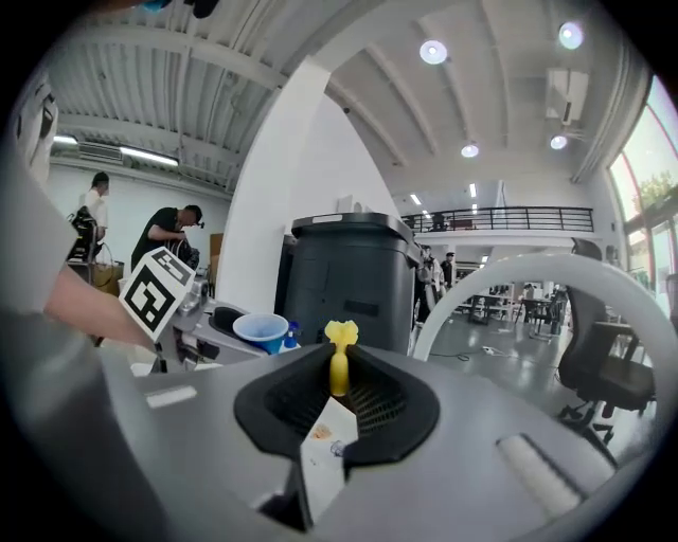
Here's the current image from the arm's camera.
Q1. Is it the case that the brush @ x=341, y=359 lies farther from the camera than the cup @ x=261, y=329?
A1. no

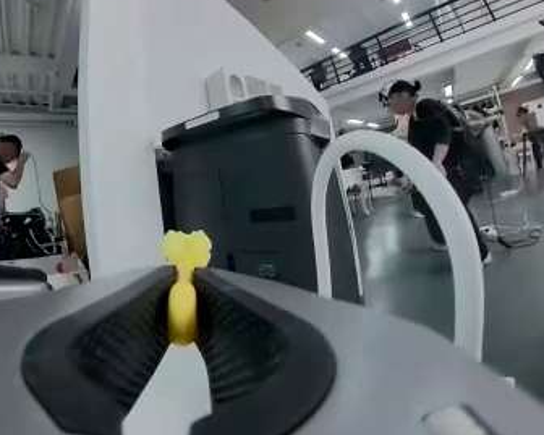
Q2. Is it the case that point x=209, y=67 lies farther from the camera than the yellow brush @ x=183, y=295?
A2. yes

